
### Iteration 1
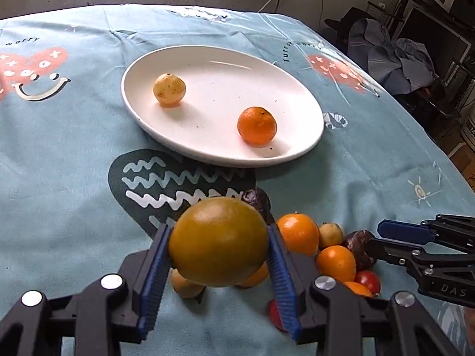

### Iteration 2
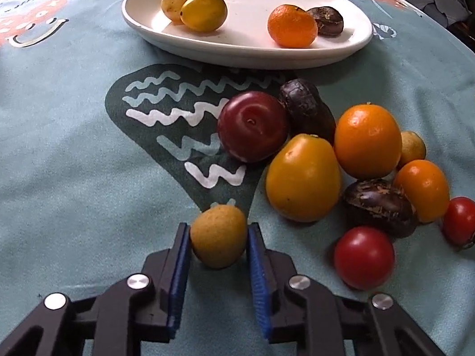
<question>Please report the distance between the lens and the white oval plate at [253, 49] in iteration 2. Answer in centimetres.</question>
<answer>16.4 cm</answer>
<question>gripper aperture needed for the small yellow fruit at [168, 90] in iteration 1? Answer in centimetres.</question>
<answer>3.9 cm</answer>
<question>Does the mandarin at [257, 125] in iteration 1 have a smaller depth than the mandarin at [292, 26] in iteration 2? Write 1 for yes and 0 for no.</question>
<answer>0</answer>
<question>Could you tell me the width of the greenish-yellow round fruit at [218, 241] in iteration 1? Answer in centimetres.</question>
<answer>3.9 cm</answer>
